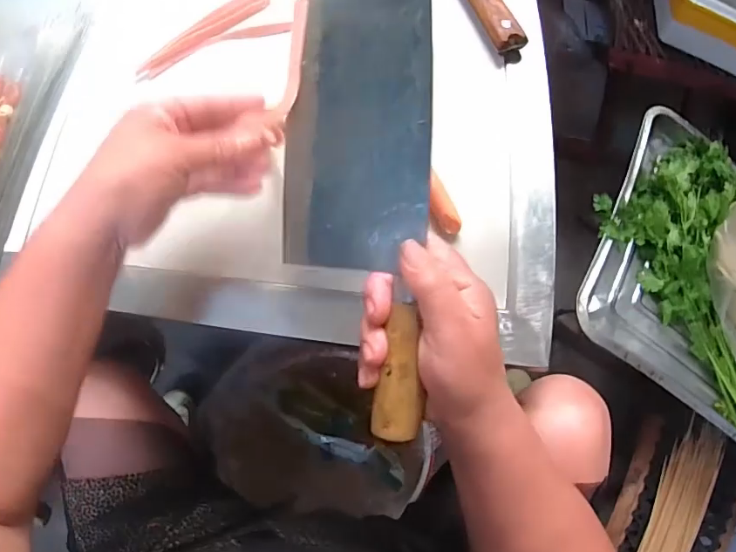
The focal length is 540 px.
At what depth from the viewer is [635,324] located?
588mm

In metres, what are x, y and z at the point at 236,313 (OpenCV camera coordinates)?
(-0.102, 0.030, 0.411)

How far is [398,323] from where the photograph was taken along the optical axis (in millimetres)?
315

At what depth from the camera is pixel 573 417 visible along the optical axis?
1.274 ft

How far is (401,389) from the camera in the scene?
0.313 m

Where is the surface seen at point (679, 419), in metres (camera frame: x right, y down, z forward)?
(0.438, 0.186, 0.626)

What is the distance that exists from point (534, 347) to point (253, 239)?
22.4cm

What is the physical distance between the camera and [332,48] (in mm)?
331

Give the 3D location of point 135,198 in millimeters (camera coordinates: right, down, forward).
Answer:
(-126, -44, 273)

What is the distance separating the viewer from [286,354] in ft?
2.143

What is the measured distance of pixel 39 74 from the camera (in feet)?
1.439

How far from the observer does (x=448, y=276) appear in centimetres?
30.8

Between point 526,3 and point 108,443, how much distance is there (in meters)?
0.571

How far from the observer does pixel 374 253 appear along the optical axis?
33.1 centimetres
